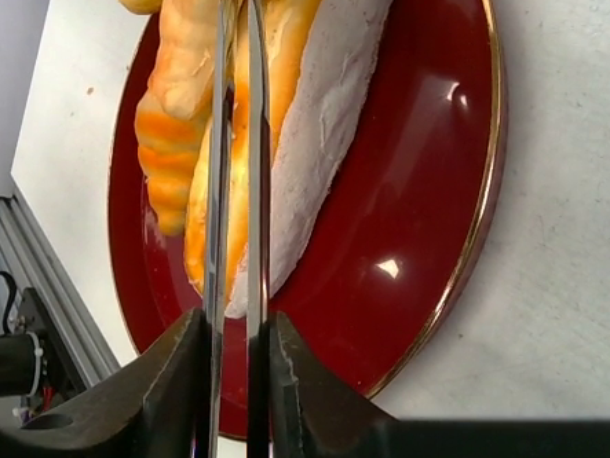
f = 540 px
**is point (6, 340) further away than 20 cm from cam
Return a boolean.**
true

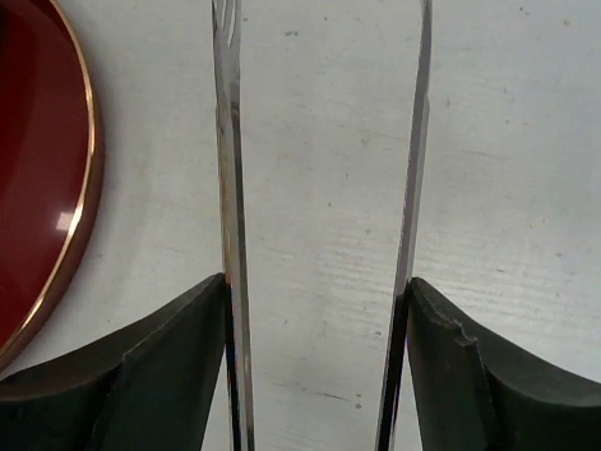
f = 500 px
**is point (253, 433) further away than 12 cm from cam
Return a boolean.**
true

